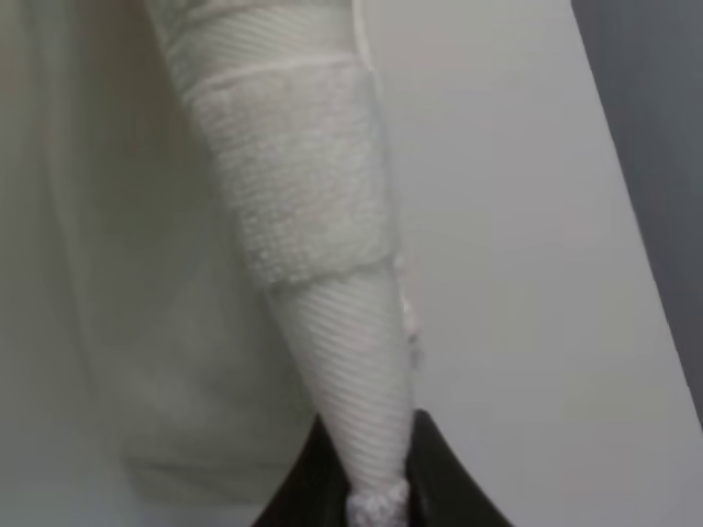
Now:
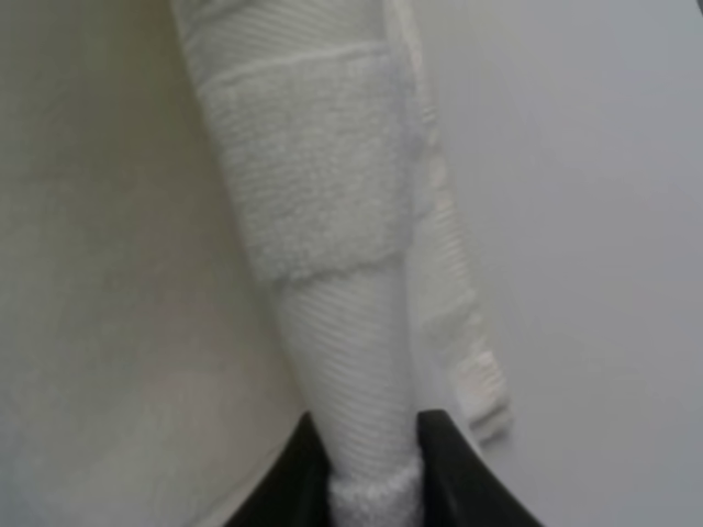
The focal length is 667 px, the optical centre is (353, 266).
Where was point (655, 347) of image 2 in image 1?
[528, 297]
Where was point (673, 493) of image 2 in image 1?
[533, 401]
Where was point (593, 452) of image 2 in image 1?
[478, 363]
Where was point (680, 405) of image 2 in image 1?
[543, 340]
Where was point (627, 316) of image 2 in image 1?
[511, 273]
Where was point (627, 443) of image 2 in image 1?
[503, 360]
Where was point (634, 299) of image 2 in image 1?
[516, 261]
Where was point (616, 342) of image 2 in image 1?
[501, 289]
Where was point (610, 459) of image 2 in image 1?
[489, 370]
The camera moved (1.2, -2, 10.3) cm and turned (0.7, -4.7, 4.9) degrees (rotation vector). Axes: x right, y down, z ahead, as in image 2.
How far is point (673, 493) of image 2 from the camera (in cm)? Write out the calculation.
Same point in image 1: (533, 401)
Lens distortion: small
Without the rotation = (533, 401) rotated by (-0.7, 4.7, -4.9) degrees = (605, 395)
Disparity in y = 395 - 493 = -98 px
Pixels from centre = 395 - 266 = 129 px
Depth = (focal length × move down - pixels from centre × move ahead) / disparity = (667 × (-2) - 129 × 10.3) / (-98) = (-1334 - 1328.7) / (-98) = -2662.7 / (-98) = 27.2 cm
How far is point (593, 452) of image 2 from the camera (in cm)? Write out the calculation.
Same point in image 1: (478, 363)
Lens distortion: small
Without the rotation = (478, 363) rotated by (-0.7, 4.7, -4.9) degrees = (544, 360)
Disparity in y = 360 - 452 = -92 px
Pixels from centre = 360 - 266 = 94 px
Depth = (focal length × move down - pixels from centre × move ahead) / disparity = (667 × (-2) - 94 × 10.3) / (-92) = (-1334 - 968.2) / (-92) = -2302.2 / (-92) = 25.0 cm
